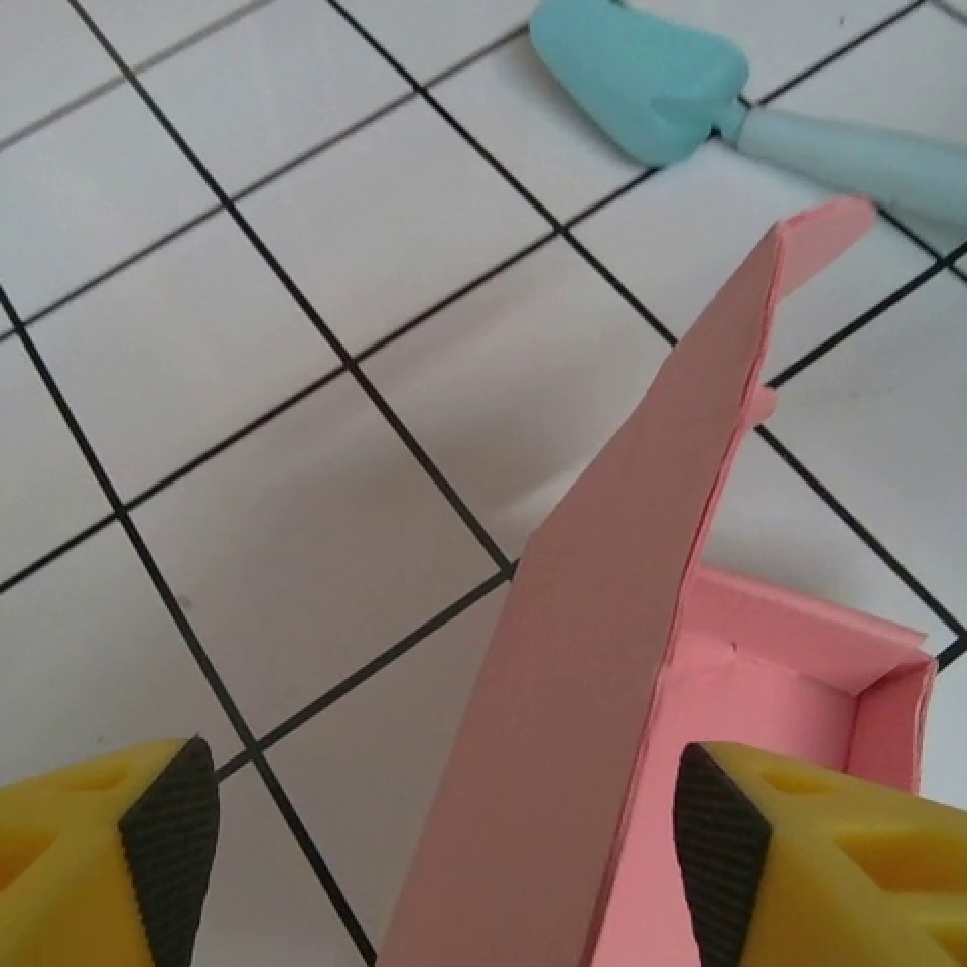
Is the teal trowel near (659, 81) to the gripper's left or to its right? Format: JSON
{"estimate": "right"}
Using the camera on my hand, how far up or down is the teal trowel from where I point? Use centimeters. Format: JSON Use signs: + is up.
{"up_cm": 7.7}
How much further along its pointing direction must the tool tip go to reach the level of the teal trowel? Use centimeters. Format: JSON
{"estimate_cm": 29.1}
